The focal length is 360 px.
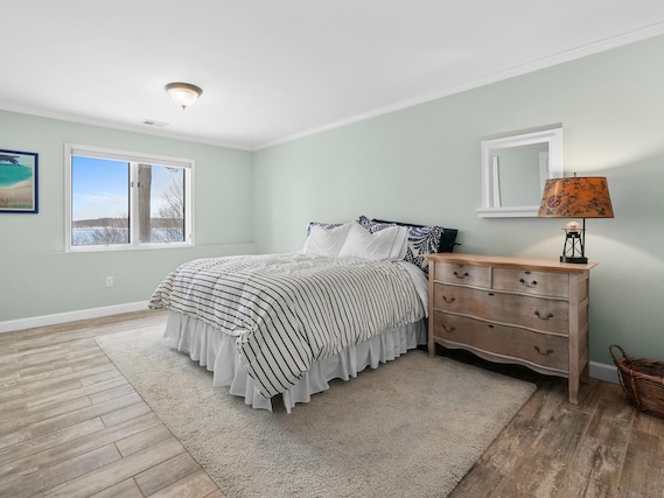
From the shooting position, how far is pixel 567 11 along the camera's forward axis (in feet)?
7.04

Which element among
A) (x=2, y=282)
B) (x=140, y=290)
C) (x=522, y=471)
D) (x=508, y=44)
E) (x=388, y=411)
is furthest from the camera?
(x=140, y=290)

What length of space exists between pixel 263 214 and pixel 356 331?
12.1ft

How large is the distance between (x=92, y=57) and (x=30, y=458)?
2627 mm

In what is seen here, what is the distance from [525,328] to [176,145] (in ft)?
15.5

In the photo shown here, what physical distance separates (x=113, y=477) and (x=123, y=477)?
4 centimetres

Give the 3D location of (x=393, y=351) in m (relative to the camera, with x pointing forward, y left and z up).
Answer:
(2.86, -0.49, -0.81)

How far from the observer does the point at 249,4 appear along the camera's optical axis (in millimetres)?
2084

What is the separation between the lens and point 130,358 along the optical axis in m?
2.94

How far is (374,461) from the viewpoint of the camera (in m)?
1.65

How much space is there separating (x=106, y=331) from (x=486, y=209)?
3.82 meters

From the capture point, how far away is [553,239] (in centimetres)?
272

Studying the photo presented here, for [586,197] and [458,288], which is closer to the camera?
[586,197]

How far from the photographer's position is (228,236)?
560cm

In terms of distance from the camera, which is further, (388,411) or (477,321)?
(477,321)

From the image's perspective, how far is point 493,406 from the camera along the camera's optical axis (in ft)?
6.95

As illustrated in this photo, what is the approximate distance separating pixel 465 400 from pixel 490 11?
7.69 feet

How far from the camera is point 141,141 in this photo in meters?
4.67

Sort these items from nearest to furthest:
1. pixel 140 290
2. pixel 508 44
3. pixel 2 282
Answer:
pixel 508 44
pixel 2 282
pixel 140 290

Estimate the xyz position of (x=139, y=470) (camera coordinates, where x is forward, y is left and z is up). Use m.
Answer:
(1.61, 0.85, -0.98)

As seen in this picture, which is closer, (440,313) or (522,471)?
(522,471)

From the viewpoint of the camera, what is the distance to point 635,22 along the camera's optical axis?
225 cm

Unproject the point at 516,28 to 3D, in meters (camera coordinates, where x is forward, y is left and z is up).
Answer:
(2.34, -1.20, 1.43)
